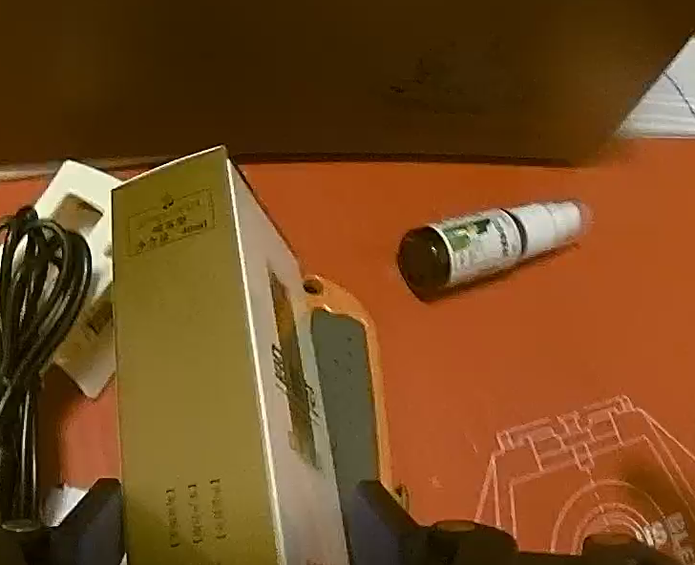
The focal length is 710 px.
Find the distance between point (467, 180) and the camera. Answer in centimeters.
30.8
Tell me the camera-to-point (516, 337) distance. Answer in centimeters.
27.4
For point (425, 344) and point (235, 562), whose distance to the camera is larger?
point (425, 344)
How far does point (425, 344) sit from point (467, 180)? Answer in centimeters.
8.6
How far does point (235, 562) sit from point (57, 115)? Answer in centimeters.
16.9
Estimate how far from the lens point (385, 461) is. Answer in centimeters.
21.2
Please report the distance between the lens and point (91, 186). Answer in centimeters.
22.1
